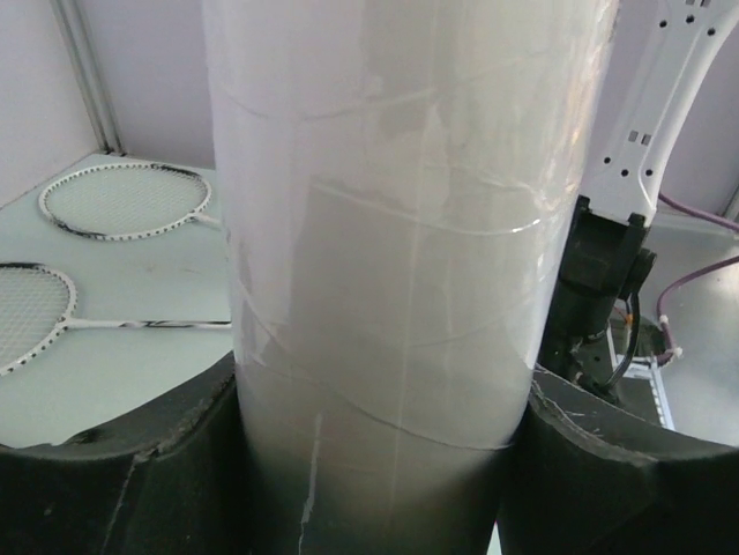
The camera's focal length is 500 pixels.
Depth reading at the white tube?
~0.056 m.
